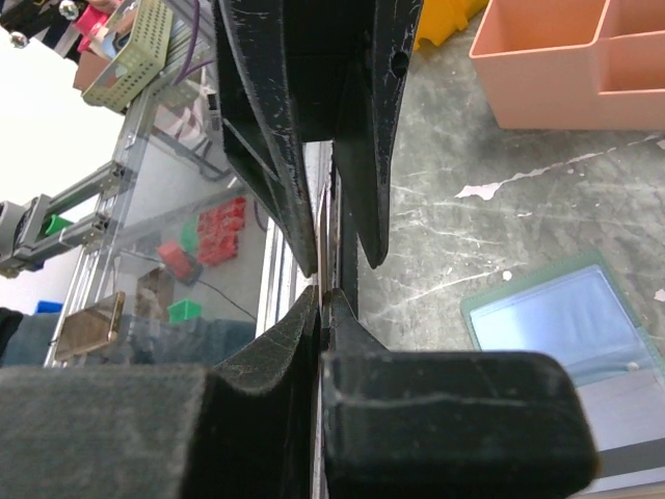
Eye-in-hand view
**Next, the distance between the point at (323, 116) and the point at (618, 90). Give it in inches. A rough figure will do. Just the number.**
9

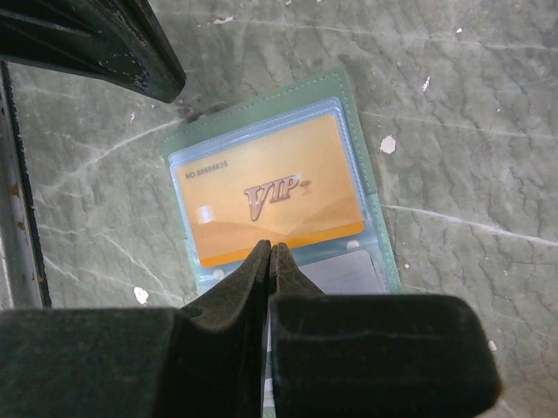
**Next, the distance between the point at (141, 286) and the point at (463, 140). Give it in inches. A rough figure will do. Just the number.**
7

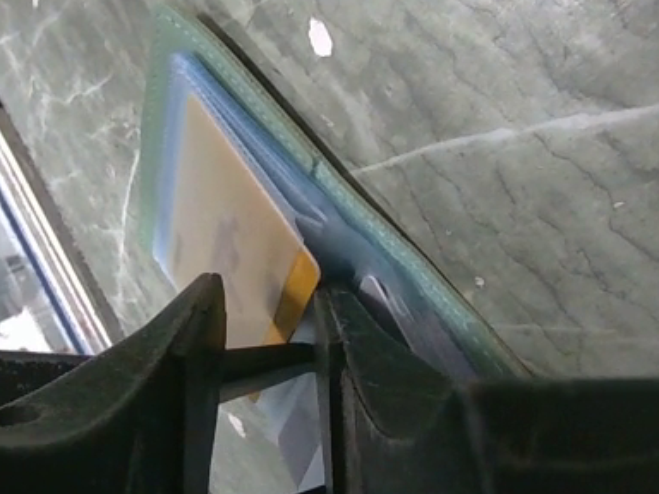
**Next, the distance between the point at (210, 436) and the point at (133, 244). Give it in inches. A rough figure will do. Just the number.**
6

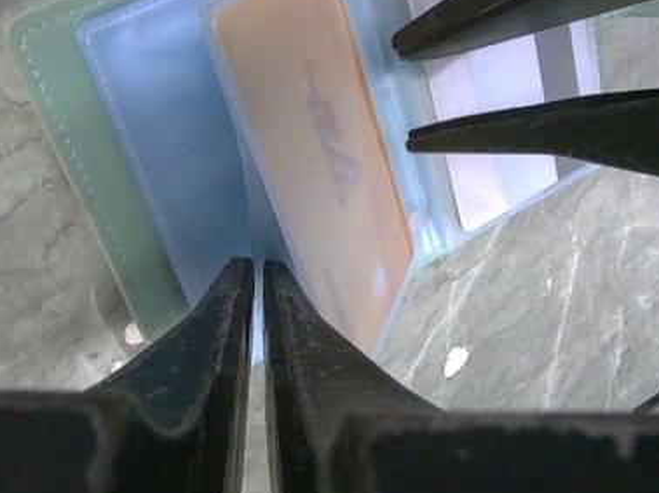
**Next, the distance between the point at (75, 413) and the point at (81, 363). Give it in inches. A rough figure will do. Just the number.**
5

